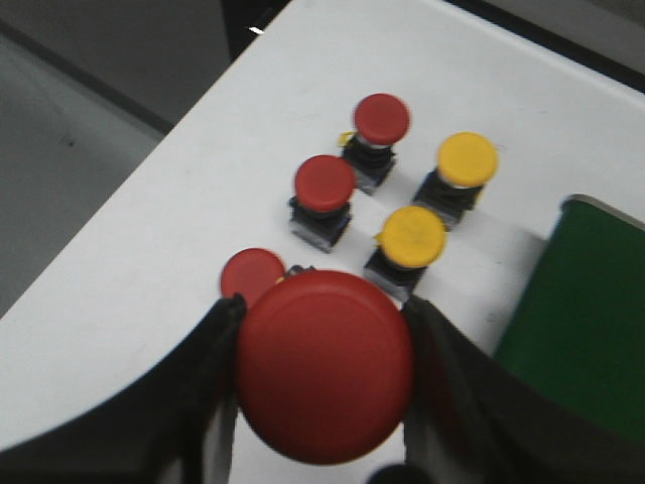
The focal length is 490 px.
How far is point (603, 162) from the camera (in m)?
0.398
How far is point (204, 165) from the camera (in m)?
0.388
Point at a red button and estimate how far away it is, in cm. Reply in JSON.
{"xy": [324, 372], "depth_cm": 10.3}
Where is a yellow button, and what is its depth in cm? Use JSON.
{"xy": [467, 155], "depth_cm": 31.0}
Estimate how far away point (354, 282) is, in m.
0.111
